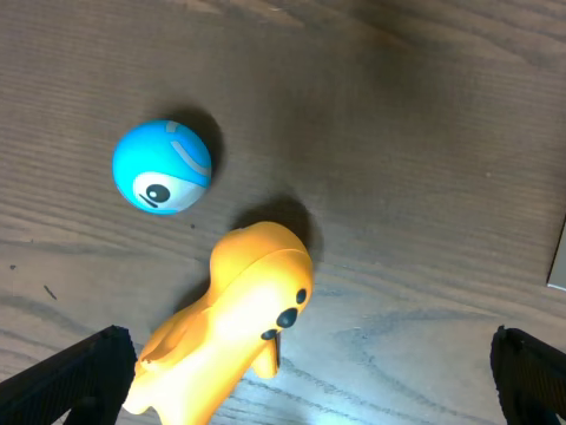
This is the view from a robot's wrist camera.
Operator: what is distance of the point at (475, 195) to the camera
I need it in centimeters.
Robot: 26.3cm
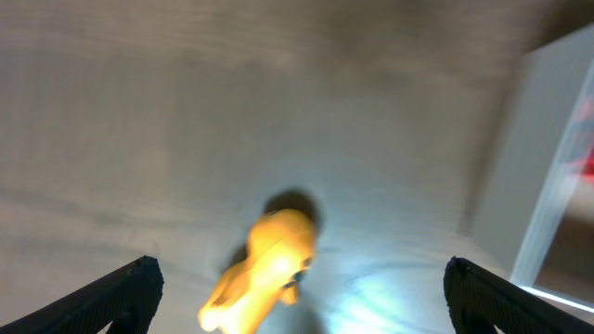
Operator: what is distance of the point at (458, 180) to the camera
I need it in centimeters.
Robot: 29.8cm
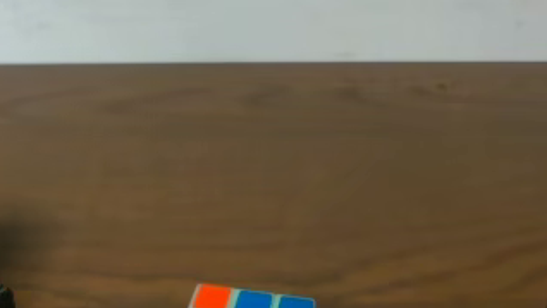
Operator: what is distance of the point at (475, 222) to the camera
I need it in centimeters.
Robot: 38.7cm
